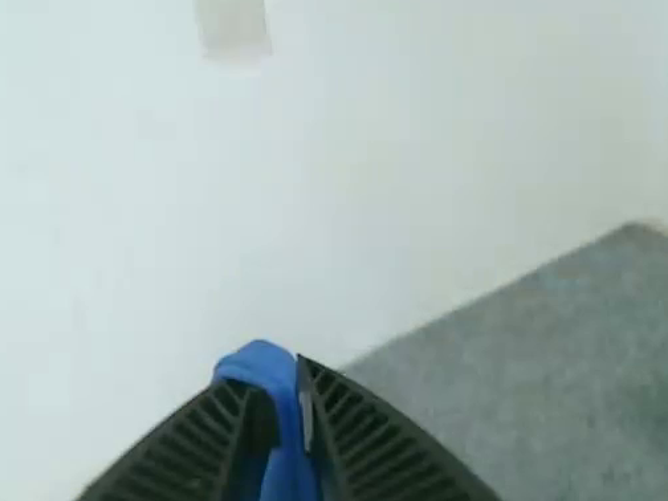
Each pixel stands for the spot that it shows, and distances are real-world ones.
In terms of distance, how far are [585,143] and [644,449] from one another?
0.343 meters

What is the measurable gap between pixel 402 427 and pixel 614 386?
522 millimetres

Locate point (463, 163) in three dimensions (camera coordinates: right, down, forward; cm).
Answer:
(13.1, -8.8, 61.5)

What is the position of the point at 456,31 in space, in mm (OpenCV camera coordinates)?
(112, -201, 559)

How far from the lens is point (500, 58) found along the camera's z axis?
59.3cm

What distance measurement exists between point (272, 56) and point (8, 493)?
1.456 ft

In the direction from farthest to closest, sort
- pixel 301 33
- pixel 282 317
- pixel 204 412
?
1. pixel 282 317
2. pixel 301 33
3. pixel 204 412

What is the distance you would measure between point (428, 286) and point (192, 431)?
56.5 cm

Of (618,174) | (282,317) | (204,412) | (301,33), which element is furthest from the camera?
(618,174)

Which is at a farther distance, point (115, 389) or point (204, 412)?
point (115, 389)

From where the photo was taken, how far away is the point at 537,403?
21.71 inches

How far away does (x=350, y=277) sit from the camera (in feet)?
1.970

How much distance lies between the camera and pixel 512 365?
601 millimetres

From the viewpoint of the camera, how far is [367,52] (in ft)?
1.729

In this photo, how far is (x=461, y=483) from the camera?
89mm

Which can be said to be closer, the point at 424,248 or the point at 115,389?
the point at 115,389

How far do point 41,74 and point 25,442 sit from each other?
0.310 meters

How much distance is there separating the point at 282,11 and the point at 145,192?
182mm

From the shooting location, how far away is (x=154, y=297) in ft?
1.700

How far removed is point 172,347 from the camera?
542 millimetres

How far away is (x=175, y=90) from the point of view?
46.7 cm

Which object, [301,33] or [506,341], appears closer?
[301,33]

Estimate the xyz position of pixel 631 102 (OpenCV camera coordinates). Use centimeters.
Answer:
(33.5, -16.6, 69.0)
